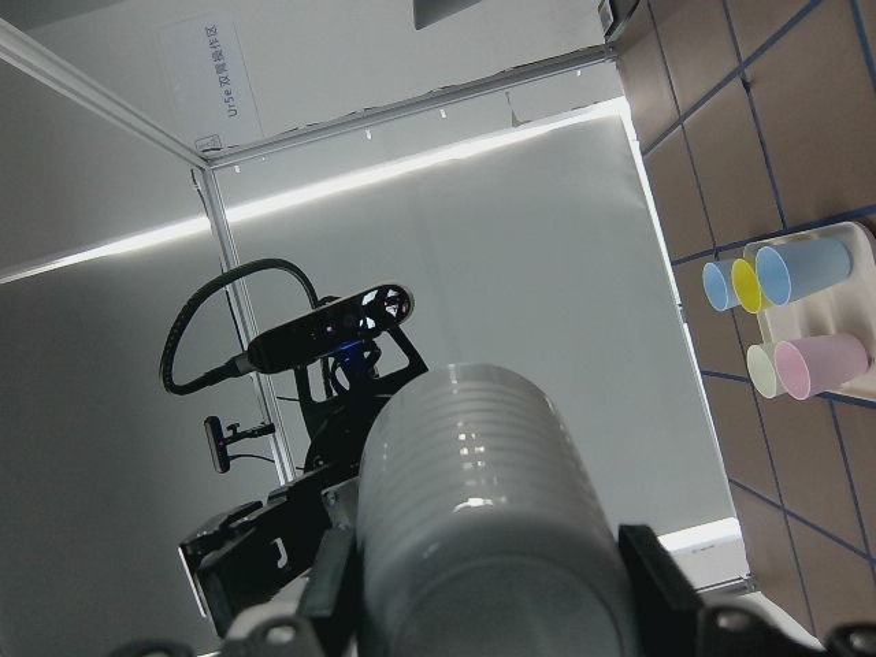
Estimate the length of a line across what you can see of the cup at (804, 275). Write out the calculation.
Physical size ≈ 6.6 cm
Edge pixels: (799, 241), (808, 295)
Size in pixels = √((808 − 799)² + (295 − 241)²) = 55 px
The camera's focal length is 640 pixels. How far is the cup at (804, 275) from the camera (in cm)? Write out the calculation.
Depth = focal length × physical size / size in pixels = 640 × 6.6 / 55 = 76.8 cm
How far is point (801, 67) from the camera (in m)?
0.758
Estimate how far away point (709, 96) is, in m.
0.998
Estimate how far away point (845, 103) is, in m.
0.700
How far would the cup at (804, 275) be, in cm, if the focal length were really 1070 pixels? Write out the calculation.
Depth = focal length × physical size / size in pixels = 1070 × 6.6 / 55 = 128.4 cm
